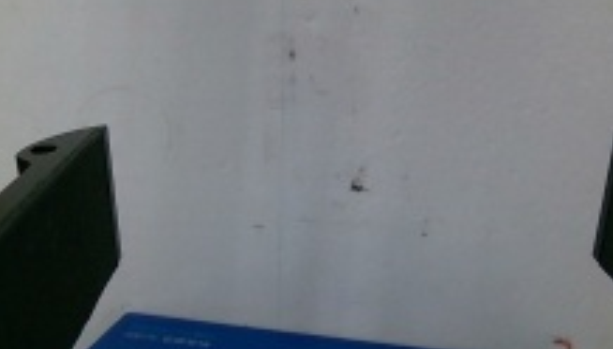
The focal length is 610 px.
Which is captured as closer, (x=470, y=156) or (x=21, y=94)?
(x=470, y=156)

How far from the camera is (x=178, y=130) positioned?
328 mm

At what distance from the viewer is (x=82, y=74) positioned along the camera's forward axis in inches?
12.96

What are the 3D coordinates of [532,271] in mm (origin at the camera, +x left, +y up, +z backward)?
(-116, -50, -315)

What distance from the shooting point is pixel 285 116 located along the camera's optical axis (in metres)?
0.318

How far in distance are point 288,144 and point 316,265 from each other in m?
0.067

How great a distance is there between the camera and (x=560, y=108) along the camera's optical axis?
29.7 centimetres

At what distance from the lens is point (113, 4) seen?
31.9cm

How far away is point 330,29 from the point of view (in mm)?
305

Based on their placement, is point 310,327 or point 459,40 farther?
point 310,327

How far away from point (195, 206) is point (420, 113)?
0.131 m

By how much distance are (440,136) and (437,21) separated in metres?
0.057

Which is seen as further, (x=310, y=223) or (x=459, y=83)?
(x=310, y=223)

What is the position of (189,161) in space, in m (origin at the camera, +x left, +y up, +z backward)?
(0.063, 0.007, -0.331)

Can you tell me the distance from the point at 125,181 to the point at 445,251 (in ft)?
0.583

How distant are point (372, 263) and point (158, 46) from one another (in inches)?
6.34

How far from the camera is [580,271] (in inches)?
12.28

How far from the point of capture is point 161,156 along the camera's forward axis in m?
0.332

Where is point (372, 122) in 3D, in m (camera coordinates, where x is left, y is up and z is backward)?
(-0.034, 0.027, -0.312)

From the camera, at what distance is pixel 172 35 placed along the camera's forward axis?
1.040 feet
